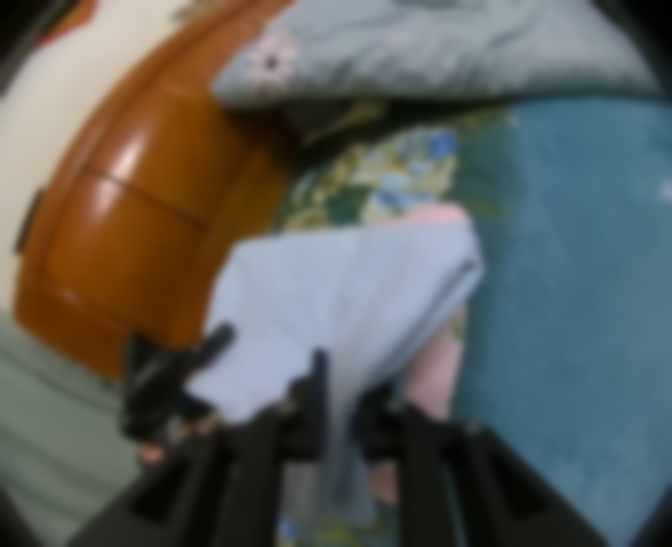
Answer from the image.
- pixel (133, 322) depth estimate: 0.430 meters
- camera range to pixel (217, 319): 0.254 meters
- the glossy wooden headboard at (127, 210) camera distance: 0.390 meters
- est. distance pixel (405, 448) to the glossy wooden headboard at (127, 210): 0.599 meters
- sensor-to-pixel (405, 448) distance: 0.060 meters
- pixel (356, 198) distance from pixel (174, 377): 0.349 meters
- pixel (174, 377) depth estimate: 0.196 meters
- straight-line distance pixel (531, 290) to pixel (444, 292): 0.124 meters
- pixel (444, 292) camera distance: 0.110 meters
